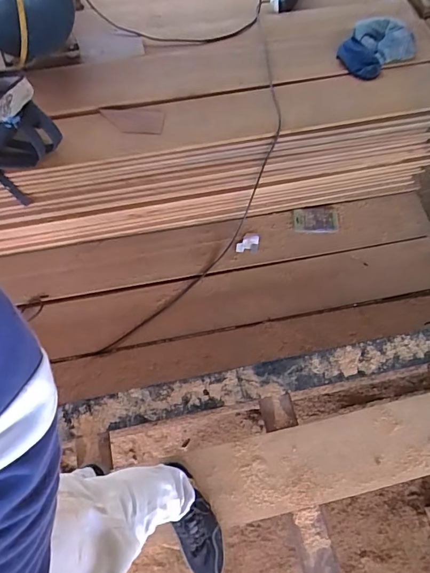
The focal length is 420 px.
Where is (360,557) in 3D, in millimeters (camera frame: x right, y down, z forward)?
(635, 1183, 1824)

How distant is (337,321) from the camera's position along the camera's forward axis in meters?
1.38

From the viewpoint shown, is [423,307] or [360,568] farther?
[360,568]

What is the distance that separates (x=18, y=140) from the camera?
120.0 cm

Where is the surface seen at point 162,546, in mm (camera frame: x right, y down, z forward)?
(-221, 1103, 1770)

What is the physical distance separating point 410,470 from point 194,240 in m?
0.95

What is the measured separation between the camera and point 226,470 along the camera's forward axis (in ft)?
3.54

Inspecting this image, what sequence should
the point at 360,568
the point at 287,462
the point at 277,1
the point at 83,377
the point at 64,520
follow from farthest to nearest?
the point at 360,568, the point at 277,1, the point at 83,377, the point at 287,462, the point at 64,520

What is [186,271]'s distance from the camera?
4.720 feet

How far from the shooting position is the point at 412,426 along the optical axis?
1.14 meters

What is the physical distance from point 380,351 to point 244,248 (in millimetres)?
557

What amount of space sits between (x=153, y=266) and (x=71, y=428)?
22.69 inches

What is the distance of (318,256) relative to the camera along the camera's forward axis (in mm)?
1469

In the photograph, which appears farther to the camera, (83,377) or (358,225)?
(358,225)

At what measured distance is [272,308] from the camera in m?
1.38

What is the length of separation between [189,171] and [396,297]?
31.96 inches

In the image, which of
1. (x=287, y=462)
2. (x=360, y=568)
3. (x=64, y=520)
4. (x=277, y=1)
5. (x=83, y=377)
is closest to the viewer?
(x=64, y=520)

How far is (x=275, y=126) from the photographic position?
1253 mm

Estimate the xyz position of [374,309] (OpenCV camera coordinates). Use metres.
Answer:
(0.537, 0.078, 1.404)

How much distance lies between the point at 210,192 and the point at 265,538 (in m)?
1.49

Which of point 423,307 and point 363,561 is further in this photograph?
point 363,561

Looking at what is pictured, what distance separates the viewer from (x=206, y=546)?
0.97 meters

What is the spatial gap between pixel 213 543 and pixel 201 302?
2.271 feet
